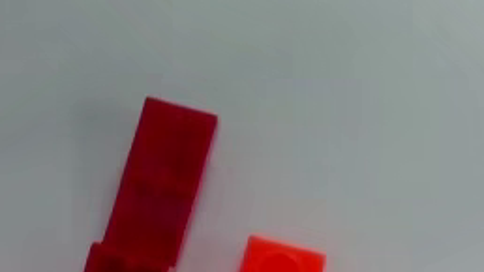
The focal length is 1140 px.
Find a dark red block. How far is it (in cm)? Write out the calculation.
Position in the image: (169, 147)
Endpoints: (138, 257), (182, 107)
Size in the image = √((182 - 138)² + (257 - 107)²) = 156 px
True size ≈ 3.1 cm
Depth = focal length × true size / size in the image = 1140 × 3.1 / 156 = 22.7 cm
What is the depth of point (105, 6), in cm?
25.8
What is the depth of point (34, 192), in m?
0.236
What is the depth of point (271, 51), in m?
0.251
